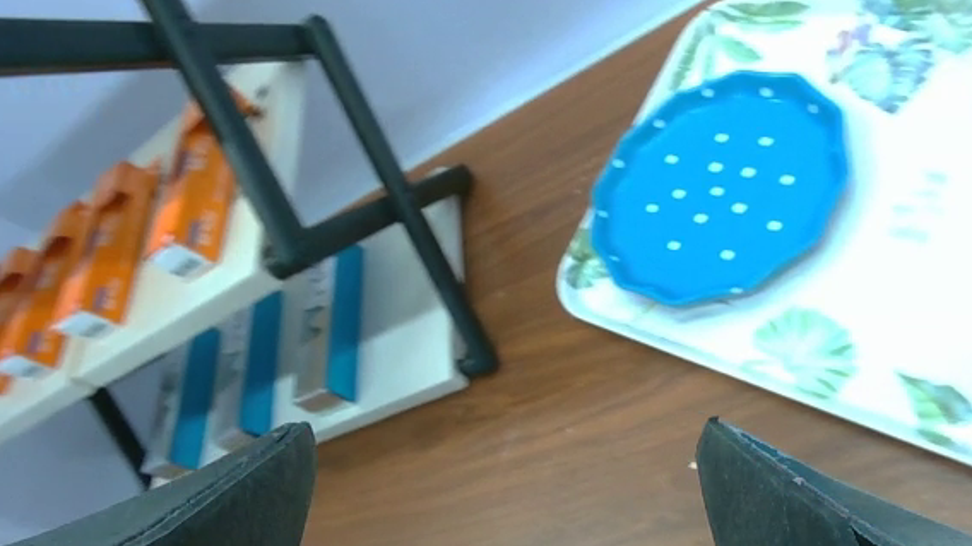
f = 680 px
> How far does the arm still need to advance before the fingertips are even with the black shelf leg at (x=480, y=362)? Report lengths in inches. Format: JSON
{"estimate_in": 11.0}
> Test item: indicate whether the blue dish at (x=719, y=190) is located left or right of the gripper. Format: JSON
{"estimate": "right"}
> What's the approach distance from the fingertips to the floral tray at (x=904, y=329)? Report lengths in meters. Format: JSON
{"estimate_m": 0.190}
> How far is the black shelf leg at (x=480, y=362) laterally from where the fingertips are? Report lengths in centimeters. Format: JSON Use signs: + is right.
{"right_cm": -2.4}
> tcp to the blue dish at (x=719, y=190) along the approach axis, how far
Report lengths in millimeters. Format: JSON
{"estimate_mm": 336}
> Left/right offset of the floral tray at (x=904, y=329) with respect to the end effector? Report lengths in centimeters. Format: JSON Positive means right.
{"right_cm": 24.0}
